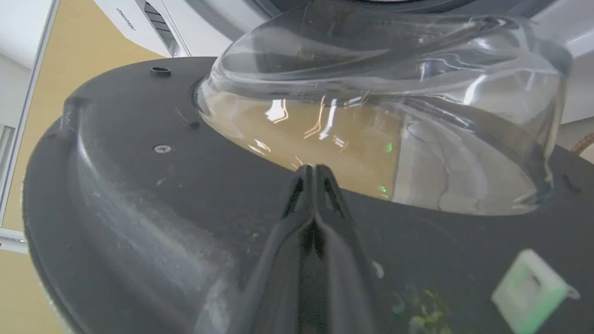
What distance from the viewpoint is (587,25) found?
277mm

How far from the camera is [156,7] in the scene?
36.8cm

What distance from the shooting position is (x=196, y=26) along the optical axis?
394 millimetres

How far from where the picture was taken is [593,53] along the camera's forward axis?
30.7cm
